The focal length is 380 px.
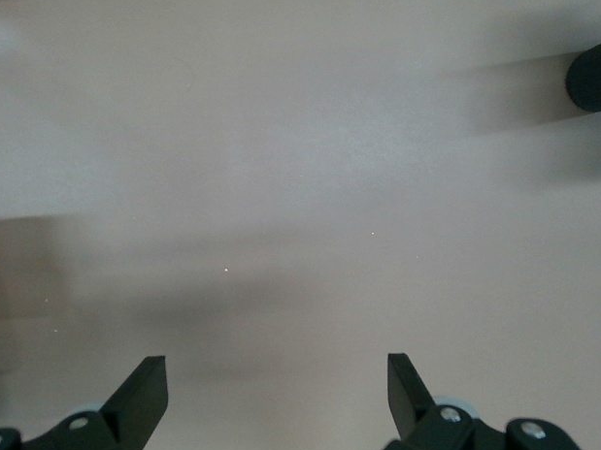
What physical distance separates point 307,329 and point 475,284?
0.286m

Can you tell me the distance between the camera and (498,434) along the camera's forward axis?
103 millimetres

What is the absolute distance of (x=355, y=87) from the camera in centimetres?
58.5

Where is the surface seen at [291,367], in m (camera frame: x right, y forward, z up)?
(-0.015, 0.636, -0.242)

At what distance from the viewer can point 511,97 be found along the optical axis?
1.901ft

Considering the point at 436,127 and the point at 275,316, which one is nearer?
the point at 436,127

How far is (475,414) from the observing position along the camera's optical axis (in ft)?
2.087

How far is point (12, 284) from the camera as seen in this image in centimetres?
63.4

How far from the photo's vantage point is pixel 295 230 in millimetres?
611

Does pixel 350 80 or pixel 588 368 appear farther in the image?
pixel 588 368

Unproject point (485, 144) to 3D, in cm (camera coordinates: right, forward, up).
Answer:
(29.3, 58.8, 12.6)

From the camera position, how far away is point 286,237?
613mm

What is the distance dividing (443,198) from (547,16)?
0.314m

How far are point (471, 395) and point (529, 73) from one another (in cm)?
53.3

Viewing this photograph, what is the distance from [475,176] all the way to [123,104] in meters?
0.571

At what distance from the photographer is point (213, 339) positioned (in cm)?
63.5

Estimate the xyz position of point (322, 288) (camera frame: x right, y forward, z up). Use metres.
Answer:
(0.037, 0.620, -0.105)

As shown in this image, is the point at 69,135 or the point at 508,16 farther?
the point at 69,135

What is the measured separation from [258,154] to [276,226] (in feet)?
0.388

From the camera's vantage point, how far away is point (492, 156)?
59.0cm

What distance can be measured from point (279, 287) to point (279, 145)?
0.756 ft
